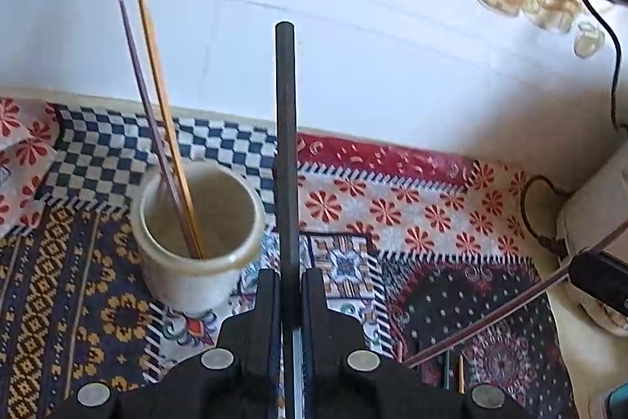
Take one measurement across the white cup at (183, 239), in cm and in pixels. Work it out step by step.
True size ≈ 8.6 cm
Endpoints: (140, 250), (264, 219)
Apparent size = √((264 − 140)² + (250 − 219)²) = 128 px
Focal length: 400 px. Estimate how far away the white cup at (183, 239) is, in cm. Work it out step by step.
Depth = focal length × true size / apparent size = 400 × 8.6 / 128 = 26.9 cm
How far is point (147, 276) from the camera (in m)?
0.284
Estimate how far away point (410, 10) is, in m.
0.322
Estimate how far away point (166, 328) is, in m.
0.293
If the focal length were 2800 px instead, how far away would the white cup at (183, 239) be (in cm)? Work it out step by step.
Depth = focal length × true size / apparent size = 2800 × 8.6 / 128 = 188.1 cm
